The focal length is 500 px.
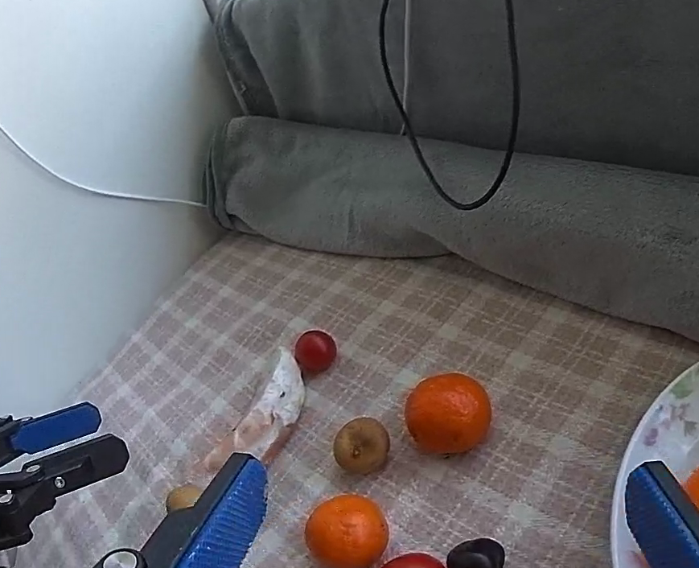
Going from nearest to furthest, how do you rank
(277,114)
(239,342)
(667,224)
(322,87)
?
(667,224) < (239,342) < (322,87) < (277,114)

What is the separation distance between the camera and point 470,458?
225 millimetres

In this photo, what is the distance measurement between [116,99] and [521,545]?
17.46 inches

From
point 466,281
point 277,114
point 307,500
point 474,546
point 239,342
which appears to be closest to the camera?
point 474,546

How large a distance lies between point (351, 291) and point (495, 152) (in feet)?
0.45

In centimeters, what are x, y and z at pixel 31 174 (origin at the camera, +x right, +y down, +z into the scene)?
(-27.1, -9.6, 34.8)

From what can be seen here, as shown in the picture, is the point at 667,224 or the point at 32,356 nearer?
the point at 667,224

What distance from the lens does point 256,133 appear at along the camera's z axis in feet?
1.40

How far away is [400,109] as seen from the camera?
31.0 centimetres

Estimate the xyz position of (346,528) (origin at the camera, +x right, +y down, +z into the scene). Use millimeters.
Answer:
(-4, 101, 190)

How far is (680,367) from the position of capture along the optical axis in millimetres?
213

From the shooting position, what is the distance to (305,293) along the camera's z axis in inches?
14.39

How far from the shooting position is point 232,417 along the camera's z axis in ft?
0.99

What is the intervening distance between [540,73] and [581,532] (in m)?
0.24

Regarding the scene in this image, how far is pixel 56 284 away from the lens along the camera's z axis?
1.268ft

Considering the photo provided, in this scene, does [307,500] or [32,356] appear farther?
[32,356]

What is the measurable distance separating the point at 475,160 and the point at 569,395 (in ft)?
0.49

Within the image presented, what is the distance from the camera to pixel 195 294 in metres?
0.42

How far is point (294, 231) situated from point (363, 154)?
88mm

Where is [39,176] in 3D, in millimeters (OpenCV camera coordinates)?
(-266, -94, 354)

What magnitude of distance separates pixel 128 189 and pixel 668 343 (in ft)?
1.43

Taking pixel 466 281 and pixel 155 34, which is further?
pixel 155 34

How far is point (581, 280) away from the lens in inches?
10.05
